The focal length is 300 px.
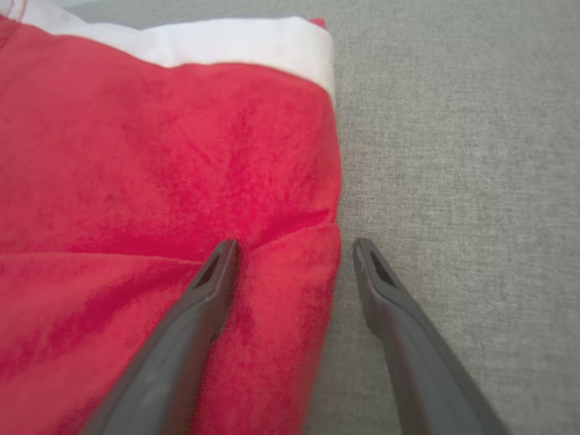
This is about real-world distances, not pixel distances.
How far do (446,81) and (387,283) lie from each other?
0.10 metres

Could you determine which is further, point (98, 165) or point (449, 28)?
point (449, 28)

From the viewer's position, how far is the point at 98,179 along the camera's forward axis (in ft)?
0.40

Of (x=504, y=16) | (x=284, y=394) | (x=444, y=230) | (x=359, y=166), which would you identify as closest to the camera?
(x=284, y=394)

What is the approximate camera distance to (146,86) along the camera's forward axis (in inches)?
5.61

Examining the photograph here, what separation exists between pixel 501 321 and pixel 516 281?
14 mm

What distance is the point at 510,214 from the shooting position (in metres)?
0.10

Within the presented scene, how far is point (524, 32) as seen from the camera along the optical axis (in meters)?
0.14

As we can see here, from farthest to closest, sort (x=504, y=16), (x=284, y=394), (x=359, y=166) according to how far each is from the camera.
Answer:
(x=504, y=16), (x=359, y=166), (x=284, y=394)

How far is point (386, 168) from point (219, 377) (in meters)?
0.10

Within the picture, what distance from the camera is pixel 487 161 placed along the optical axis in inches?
4.35

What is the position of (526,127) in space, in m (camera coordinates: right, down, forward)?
(0.095, -0.036, 0.114)

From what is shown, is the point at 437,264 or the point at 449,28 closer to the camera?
the point at 437,264

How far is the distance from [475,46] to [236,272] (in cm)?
15.8

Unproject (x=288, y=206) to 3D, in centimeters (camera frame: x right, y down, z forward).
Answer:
(0.0, -0.4, 10.8)

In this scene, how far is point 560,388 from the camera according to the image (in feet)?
0.24

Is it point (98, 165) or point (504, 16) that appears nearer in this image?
point (98, 165)

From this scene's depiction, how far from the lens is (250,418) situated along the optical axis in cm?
7.5

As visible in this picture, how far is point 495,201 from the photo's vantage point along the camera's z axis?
4.02 inches

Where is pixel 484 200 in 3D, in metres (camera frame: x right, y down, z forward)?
(0.070, -0.006, 0.103)

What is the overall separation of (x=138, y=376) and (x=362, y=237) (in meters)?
0.08

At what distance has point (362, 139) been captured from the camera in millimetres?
128

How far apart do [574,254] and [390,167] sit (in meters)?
0.07
